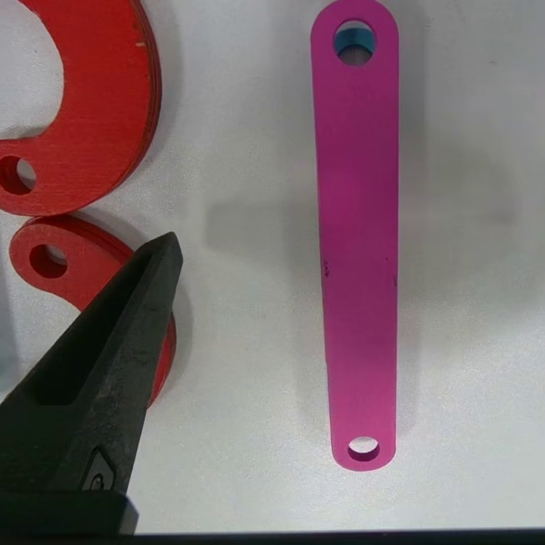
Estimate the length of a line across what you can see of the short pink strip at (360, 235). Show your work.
Physical size ~ 2.0 cm
Edge pixels: (319, 236), (398, 235)
Size in pixels = sqrt((398 - 319)**2 + (236 - 235)**2) = 79 px
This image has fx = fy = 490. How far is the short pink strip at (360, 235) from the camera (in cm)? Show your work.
Distance from the camera = focal length * physical size / size in pixels = 490 * 2.0 / 79 = 12.4 cm
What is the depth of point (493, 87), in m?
0.122
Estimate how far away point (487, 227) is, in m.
0.136
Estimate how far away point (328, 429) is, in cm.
16.0
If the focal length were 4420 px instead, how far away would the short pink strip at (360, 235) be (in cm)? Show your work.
Distance from the camera = focal length * physical size / size in pixels = 4420 * 2.0 / 79 = 111.9 cm
